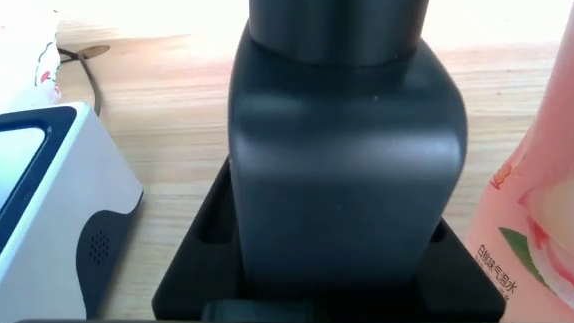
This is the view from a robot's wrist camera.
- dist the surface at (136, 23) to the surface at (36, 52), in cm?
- 23.1 cm
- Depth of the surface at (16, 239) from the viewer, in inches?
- 4.2 in
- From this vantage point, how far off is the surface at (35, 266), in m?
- 0.110 m
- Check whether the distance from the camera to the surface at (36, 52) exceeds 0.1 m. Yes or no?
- yes
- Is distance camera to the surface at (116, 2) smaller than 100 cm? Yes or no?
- yes
